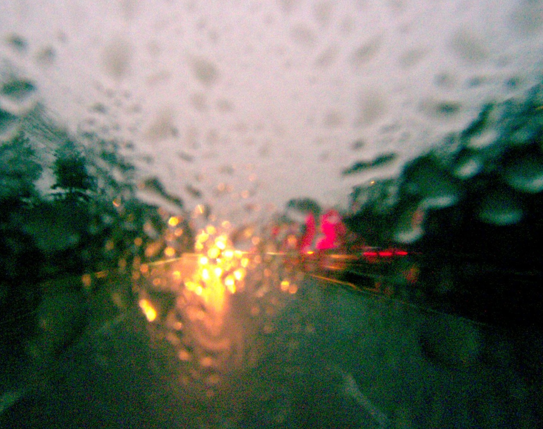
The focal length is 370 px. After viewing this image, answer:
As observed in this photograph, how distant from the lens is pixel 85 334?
7084 millimetres

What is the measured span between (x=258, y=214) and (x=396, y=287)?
1005 cm

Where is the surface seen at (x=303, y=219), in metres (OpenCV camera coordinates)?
(1.64, 0.36, 22.52)

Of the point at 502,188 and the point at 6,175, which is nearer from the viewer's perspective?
the point at 6,175

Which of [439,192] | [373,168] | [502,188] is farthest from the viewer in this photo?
[439,192]

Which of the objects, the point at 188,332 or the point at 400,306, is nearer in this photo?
the point at 188,332

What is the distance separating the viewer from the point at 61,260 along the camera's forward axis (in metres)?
29.7

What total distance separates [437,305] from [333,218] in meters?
12.5

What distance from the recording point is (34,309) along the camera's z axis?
1080 cm

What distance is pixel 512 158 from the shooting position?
1418 inches

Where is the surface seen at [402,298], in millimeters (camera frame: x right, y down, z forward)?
(3800, 2582, 11834)

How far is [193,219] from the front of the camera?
362cm

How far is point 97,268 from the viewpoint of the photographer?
36937 mm

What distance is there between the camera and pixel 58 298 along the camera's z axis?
13.3 metres

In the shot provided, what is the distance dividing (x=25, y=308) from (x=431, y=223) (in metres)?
43.4

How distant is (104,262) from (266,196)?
2673cm

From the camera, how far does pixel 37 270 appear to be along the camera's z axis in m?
24.5

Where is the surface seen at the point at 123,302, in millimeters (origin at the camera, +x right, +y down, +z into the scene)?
(-5193, 3048, 11971)

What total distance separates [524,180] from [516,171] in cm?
319

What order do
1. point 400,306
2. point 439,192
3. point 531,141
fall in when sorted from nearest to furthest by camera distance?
point 400,306, point 531,141, point 439,192

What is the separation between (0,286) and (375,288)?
20.9m

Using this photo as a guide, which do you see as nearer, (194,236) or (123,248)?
(194,236)

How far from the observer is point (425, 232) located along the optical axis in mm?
48472
